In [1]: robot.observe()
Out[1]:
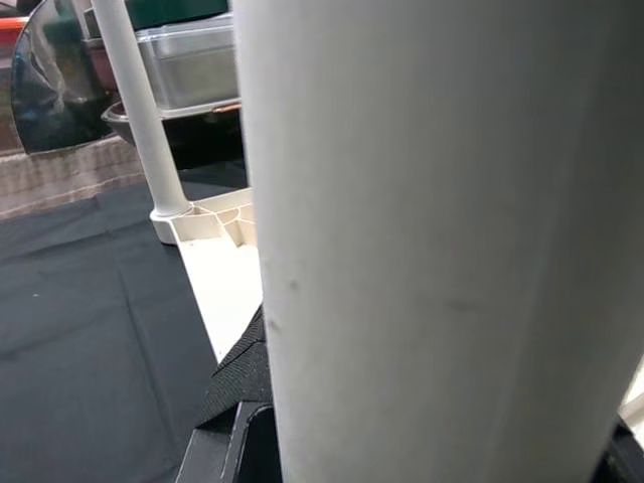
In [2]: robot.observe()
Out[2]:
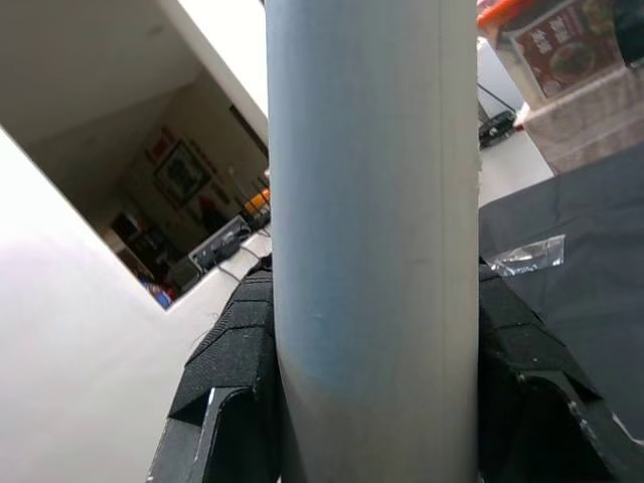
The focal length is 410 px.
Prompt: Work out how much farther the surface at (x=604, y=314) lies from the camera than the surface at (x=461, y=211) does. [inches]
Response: 13.9 inches

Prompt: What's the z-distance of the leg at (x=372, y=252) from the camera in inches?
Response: 2.2 inches

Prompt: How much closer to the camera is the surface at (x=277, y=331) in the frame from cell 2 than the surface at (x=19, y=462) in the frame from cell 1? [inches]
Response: 7.8 inches

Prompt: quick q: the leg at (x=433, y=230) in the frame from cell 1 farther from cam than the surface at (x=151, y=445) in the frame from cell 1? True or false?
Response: false

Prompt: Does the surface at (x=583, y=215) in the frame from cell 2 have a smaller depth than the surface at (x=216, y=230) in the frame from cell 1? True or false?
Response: false

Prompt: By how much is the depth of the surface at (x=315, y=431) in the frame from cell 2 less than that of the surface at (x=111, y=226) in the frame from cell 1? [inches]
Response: 19.3 inches

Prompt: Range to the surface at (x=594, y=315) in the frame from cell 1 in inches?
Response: 1.8 inches

